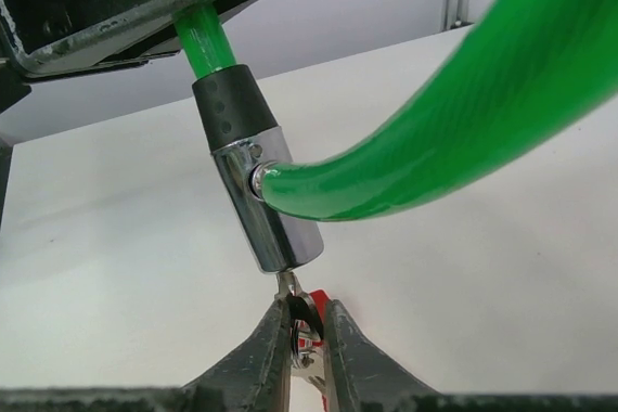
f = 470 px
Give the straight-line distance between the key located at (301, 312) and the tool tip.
0.7 centimeters
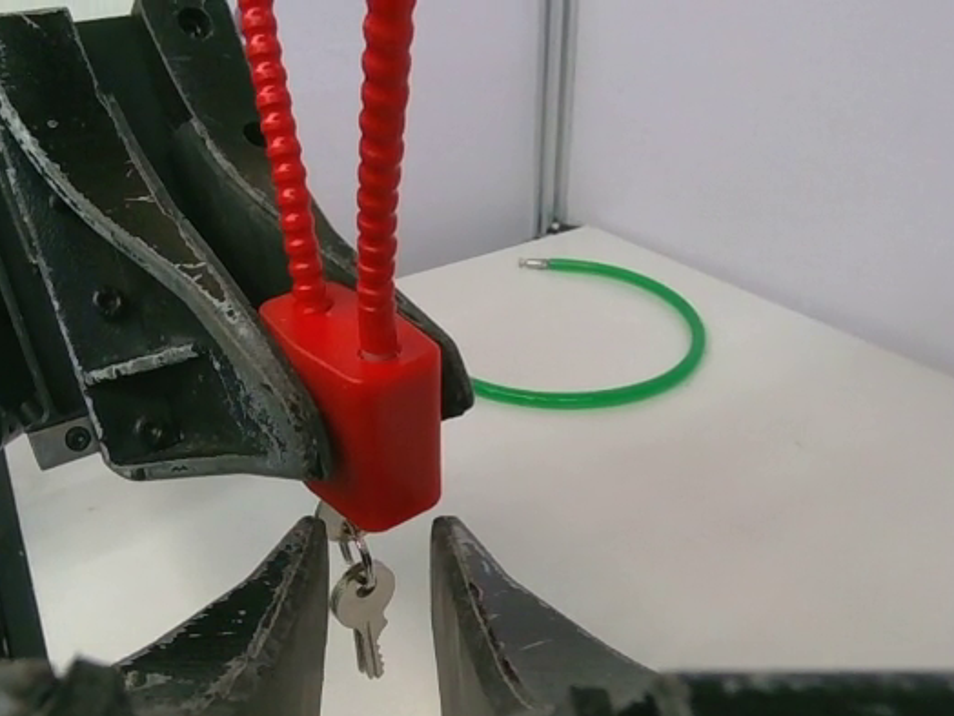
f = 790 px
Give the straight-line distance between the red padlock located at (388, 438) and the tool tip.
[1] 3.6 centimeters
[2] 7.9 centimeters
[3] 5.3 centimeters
[1]
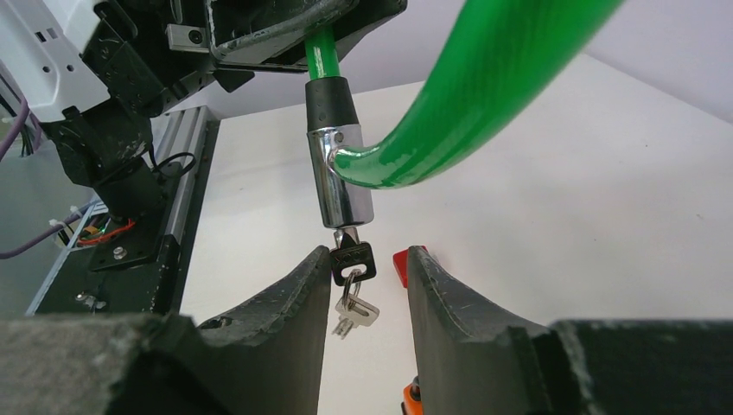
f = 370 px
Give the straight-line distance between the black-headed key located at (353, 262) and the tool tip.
1.1 centimeters
